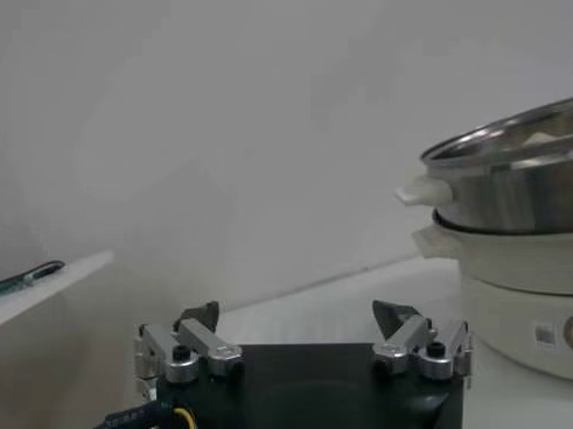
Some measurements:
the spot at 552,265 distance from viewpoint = 31 centimetres
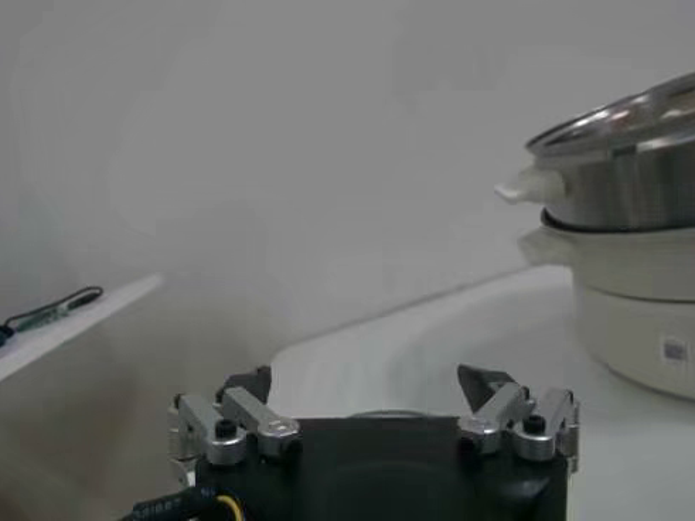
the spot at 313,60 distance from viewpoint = 70 centimetres
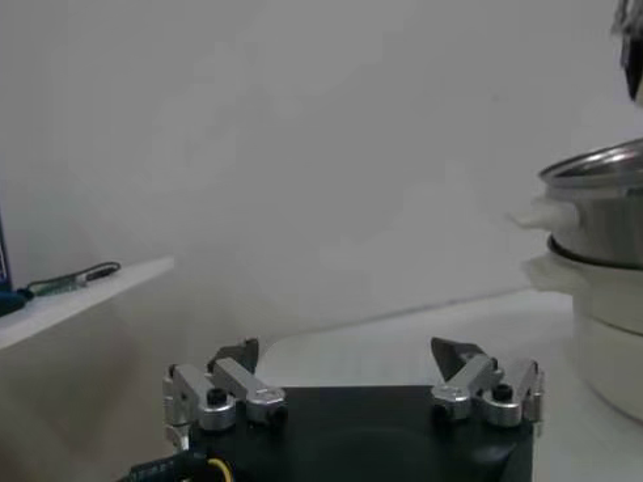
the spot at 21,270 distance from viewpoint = 86 centimetres
